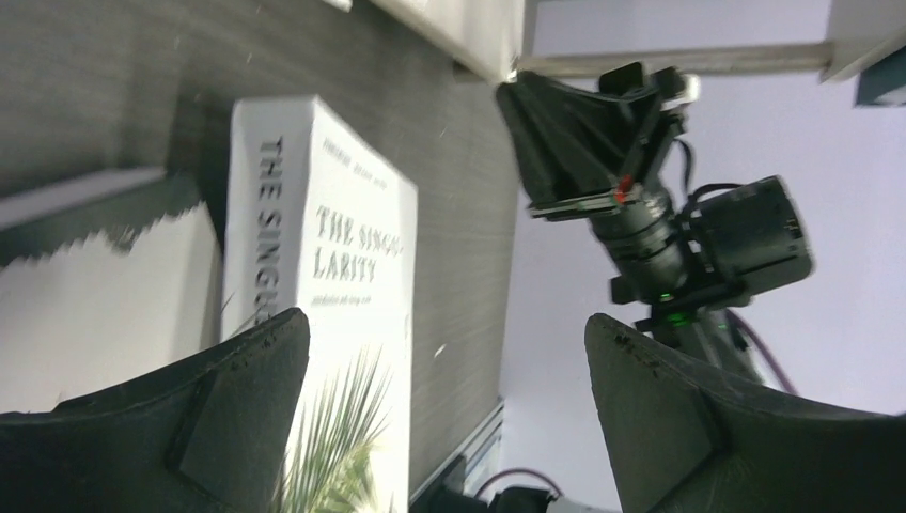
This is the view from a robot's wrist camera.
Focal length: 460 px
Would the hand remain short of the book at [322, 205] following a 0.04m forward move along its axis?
yes
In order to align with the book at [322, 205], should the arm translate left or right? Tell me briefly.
Easy: left.
